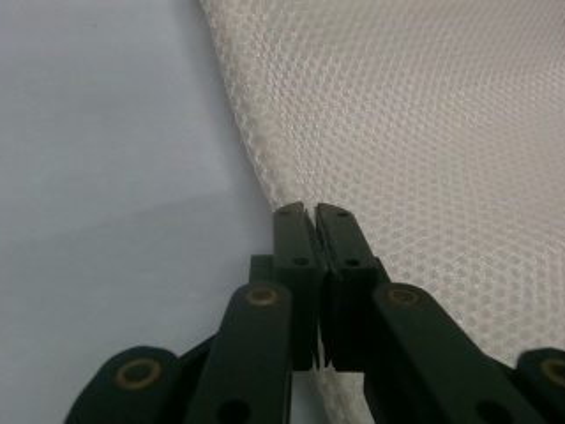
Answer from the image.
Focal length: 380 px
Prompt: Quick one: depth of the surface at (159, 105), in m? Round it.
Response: 0.13m

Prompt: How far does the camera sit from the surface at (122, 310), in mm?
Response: 109mm

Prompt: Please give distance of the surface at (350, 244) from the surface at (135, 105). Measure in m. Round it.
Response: 0.09m

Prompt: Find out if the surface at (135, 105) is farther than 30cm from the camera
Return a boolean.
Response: false

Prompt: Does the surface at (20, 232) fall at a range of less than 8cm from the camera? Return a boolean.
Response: false

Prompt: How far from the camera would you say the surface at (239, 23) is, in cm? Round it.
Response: 13cm

